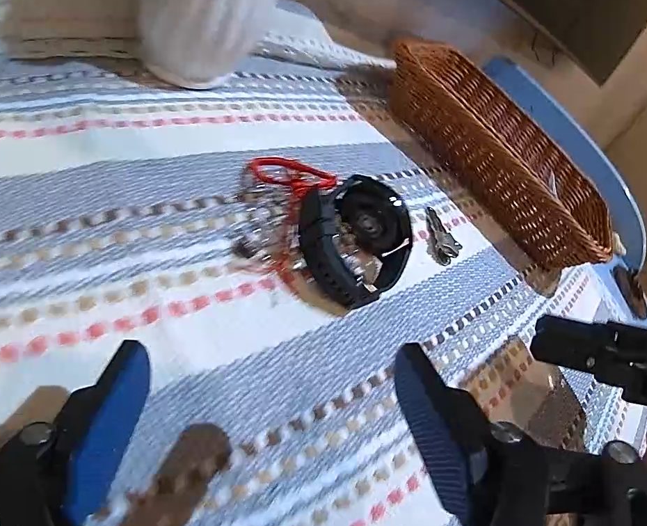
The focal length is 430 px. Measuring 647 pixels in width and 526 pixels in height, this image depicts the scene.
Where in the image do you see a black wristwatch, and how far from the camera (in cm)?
(356,246), 25.8 cm

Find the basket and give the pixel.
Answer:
(495, 156)

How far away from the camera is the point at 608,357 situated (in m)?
0.197

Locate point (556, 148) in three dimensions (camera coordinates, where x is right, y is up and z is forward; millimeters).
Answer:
(289, 133, 455)

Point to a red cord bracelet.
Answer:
[286, 177]

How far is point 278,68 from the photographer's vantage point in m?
0.355

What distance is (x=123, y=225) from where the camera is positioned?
7.39 inches

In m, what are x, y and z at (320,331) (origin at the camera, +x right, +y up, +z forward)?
(-0.001, -0.034, 0.213)

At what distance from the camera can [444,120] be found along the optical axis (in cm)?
36.0

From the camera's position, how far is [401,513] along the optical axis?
0.174 metres

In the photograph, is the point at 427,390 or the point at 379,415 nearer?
the point at 427,390

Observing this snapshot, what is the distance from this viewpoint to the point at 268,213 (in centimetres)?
24.2

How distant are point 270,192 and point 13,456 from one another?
21.1 centimetres

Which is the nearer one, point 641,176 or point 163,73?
point 163,73

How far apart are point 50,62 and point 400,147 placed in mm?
294

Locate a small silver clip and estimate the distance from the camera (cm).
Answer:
(441, 237), 30.9 cm

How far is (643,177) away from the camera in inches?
73.85

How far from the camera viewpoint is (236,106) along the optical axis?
11.36 inches

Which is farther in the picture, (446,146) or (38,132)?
(446,146)

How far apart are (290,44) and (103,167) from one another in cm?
24.3

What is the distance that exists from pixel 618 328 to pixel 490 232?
150mm
